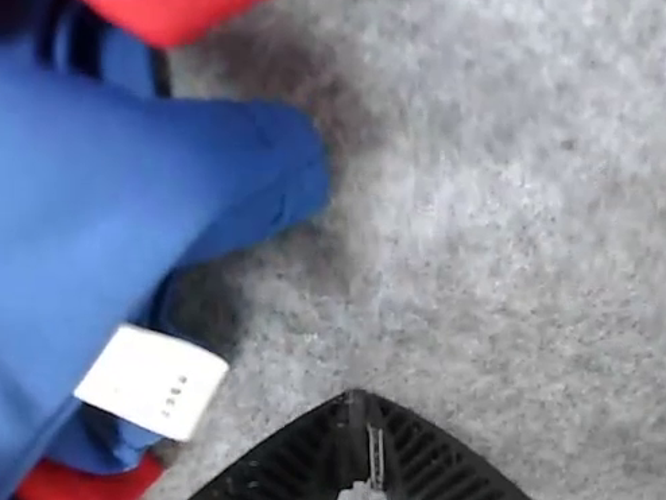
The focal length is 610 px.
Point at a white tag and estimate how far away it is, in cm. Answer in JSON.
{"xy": [153, 379], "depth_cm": 8.0}
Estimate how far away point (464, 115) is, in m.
0.107
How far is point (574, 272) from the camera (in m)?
0.112
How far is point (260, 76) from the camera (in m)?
0.107
